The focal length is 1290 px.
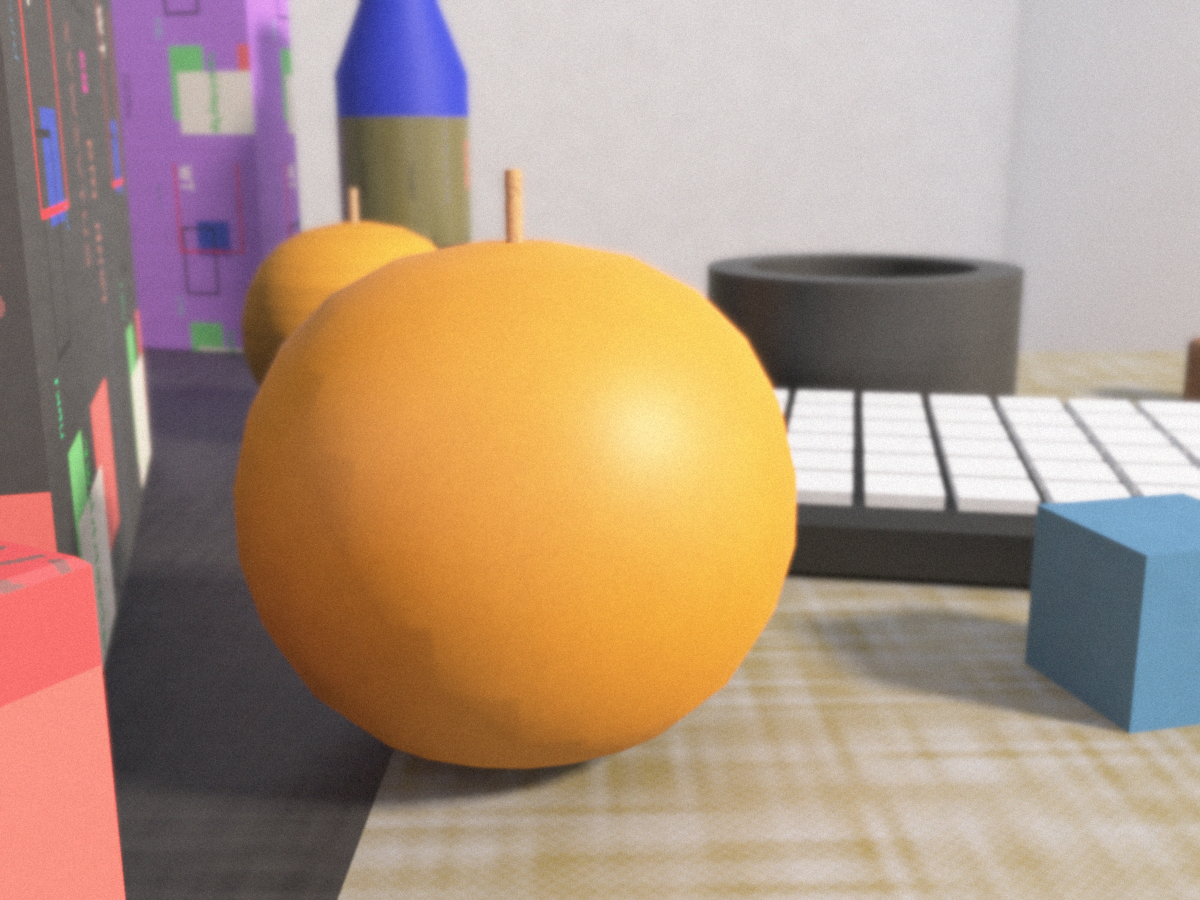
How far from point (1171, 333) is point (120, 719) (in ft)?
11.250

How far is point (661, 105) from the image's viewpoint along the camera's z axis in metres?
3.360

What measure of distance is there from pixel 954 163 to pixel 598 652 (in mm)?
3797

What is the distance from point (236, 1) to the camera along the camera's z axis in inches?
20.56

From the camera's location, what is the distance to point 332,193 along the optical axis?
3.110 meters

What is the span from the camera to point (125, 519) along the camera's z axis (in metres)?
0.279

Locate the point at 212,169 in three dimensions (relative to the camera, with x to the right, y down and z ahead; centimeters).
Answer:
(-16.2, -11.8, 54.2)

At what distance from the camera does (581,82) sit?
327.1 centimetres

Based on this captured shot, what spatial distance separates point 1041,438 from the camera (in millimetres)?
321

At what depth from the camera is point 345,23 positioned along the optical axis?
9.960 ft

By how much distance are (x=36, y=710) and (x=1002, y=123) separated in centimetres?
396.2

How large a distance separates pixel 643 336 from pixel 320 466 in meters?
0.043

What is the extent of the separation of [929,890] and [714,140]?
3.401 m

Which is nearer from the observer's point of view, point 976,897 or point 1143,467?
point 976,897

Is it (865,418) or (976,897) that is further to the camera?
(865,418)

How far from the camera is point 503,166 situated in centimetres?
324.5

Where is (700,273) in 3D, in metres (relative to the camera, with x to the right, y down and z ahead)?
(0.272, -0.478, 3.504)

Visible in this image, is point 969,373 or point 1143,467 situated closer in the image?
point 1143,467

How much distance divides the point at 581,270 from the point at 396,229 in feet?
0.759

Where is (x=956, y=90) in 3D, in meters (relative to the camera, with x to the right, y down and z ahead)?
(1.010, -1.019, 3.667)

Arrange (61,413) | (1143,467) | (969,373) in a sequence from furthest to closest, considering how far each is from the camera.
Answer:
(969,373), (1143,467), (61,413)

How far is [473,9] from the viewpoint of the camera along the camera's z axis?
313.5 cm

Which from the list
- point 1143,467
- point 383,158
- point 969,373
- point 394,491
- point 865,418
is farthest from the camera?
point 383,158
